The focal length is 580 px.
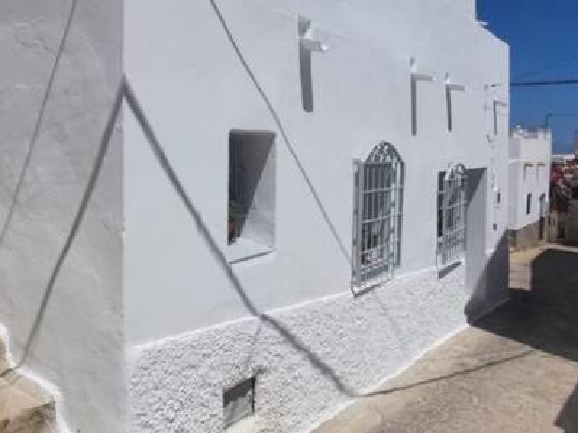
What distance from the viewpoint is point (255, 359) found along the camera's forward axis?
4032mm

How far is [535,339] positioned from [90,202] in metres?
6.87

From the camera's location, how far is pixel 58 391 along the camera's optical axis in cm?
324

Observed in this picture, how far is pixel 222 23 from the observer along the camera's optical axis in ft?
11.4

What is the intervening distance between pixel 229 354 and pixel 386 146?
2.77 m

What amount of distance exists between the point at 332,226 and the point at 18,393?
2.69 m

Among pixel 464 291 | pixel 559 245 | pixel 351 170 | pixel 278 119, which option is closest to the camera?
pixel 278 119

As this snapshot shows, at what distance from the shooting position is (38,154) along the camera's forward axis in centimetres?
311

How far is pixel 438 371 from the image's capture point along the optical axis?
6600mm

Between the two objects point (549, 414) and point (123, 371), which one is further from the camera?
point (549, 414)

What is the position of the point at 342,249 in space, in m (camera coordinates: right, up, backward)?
(0.40, -0.26, -5.03)

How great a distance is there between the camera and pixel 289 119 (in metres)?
4.23

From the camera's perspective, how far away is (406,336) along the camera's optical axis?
645 cm

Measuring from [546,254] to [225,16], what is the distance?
15679mm

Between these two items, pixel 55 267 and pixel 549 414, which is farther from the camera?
pixel 549 414

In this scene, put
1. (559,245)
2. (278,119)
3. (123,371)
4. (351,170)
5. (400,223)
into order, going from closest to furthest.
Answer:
(123,371), (278,119), (351,170), (400,223), (559,245)

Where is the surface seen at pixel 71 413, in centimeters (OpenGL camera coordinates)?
(-123, -112, -321)

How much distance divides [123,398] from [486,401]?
12.9 feet

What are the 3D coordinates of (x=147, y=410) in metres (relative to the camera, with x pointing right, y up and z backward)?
(-0.77, -1.05, -3.13)

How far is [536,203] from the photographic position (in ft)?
72.8

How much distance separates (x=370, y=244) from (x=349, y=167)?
841 millimetres

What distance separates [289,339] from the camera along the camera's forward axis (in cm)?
440

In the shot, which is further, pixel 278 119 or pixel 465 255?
pixel 465 255
